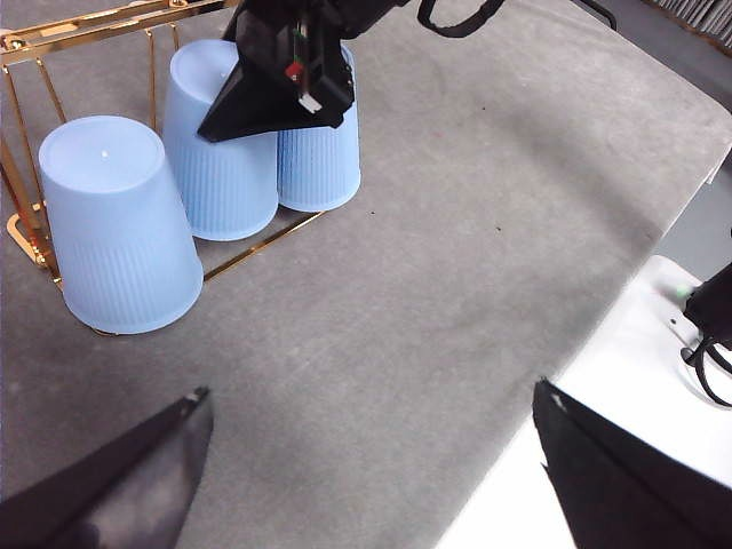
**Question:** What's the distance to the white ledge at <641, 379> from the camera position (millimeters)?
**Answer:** approximately 454 millimeters

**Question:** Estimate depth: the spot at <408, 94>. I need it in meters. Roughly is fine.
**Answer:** approximately 0.60 meters

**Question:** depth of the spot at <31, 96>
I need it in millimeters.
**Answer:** approximately 457 millimeters

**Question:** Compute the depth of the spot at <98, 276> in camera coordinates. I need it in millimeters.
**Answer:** approximately 283 millimeters

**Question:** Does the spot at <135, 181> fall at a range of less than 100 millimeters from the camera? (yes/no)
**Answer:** no

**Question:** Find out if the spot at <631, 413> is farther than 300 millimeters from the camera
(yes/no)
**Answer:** yes

